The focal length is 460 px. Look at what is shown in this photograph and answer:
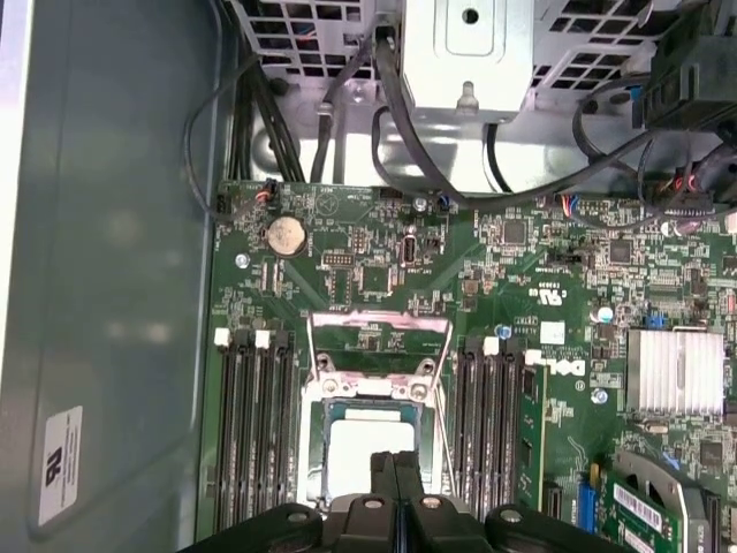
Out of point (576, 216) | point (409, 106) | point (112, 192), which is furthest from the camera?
point (576, 216)

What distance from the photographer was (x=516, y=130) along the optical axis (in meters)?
0.264

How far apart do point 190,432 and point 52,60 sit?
0.180m

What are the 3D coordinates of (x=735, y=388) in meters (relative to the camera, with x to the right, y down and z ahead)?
(0.199, 0.057, 0.244)

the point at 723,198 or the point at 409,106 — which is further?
the point at 723,198

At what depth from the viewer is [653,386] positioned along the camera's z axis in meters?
0.236

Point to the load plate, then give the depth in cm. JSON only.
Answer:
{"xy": [374, 328], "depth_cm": 24.5}

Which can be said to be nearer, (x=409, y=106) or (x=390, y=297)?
(x=409, y=106)

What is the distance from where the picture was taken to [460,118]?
0.176 metres

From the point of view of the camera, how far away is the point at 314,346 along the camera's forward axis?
245 millimetres

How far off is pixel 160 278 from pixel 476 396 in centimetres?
16.5

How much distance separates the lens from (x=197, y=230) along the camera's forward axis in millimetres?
230

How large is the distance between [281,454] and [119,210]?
15.0 cm

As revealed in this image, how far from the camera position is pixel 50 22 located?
0.112 m

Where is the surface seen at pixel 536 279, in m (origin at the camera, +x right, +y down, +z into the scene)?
(0.091, -0.002, 0.247)

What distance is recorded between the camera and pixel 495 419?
24.0cm

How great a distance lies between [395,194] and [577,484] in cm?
18.4

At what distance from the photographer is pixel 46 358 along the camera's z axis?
12.4 cm
